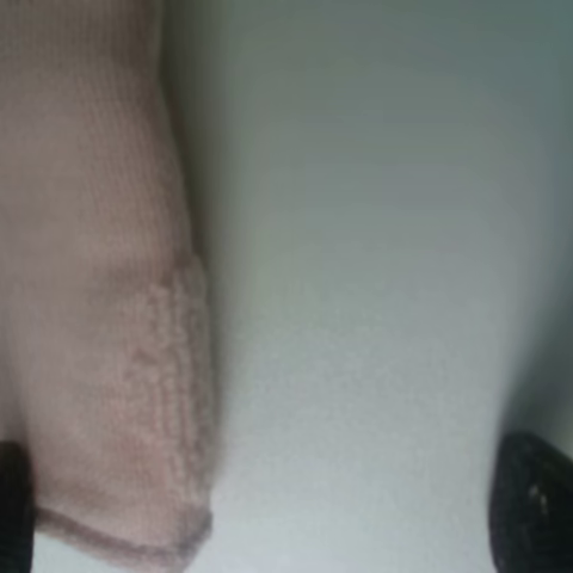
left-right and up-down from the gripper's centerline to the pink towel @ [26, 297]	Left 3.4 cm, then up 3.3 cm
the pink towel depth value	10.8 cm
